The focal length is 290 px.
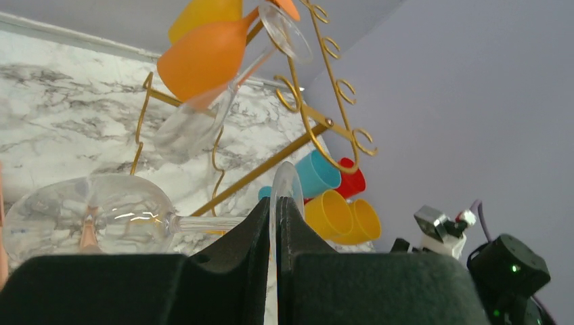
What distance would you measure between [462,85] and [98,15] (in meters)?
0.81

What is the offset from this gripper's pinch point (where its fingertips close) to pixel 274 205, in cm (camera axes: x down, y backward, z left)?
(-0.2, 2.0, -0.1)

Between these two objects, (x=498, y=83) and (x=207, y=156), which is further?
(x=498, y=83)

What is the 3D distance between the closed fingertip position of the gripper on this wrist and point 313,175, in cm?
38.8

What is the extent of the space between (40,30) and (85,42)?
0.204 feet

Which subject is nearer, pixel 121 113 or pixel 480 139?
pixel 121 113

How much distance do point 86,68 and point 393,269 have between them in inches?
24.33

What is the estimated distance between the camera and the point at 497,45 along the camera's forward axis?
0.68 meters

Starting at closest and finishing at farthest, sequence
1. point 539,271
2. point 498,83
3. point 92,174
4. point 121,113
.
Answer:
point 539,271 < point 92,174 < point 121,113 < point 498,83

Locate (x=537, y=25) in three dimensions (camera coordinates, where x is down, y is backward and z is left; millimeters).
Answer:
(-304, -627, -536)

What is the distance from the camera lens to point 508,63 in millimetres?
663

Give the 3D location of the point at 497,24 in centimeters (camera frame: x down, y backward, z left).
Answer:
(-33.0, -67.4, -48.3)

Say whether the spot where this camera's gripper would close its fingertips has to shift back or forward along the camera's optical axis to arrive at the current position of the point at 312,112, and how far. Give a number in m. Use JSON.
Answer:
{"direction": "forward", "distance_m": 0.106}

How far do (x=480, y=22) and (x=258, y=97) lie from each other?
0.58 m

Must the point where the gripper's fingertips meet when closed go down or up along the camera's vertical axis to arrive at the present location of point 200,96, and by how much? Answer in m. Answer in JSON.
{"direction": "up", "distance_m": 0.103}

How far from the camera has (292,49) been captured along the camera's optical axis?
0.909 feet

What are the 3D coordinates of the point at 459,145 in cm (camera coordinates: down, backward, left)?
(-5.1, -73.5, -42.8)

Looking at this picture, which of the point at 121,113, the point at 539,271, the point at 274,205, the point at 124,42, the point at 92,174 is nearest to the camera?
the point at 274,205

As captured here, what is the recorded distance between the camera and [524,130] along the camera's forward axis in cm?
64.8

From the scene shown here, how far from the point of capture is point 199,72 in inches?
13.41

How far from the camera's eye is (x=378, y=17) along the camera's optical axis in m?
0.83

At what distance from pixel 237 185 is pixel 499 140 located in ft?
2.12

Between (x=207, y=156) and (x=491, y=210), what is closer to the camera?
(x=207, y=156)

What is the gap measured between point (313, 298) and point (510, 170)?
815 millimetres

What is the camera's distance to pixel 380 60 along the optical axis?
0.86m

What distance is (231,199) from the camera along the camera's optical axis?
584 millimetres

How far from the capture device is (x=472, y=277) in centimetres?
41.5
